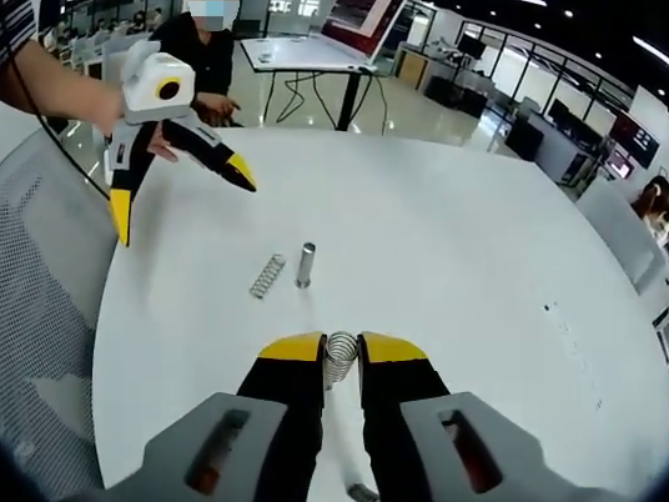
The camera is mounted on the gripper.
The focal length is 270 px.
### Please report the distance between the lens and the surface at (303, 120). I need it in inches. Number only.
79.5

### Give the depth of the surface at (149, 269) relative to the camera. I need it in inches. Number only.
9.8

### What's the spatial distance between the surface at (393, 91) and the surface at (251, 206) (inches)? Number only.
154.5

